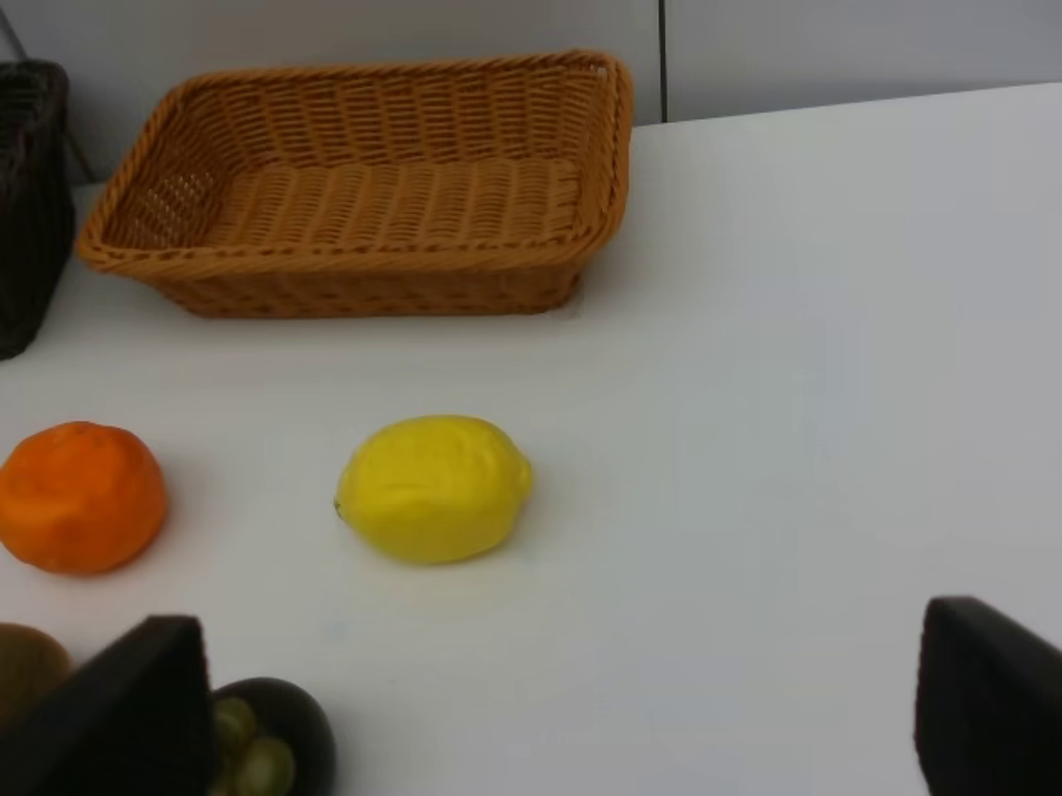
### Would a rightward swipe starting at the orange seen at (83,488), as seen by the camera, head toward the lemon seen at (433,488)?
yes

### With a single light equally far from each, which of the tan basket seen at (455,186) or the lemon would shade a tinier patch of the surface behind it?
the lemon

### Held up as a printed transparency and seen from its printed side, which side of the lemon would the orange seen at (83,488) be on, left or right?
left

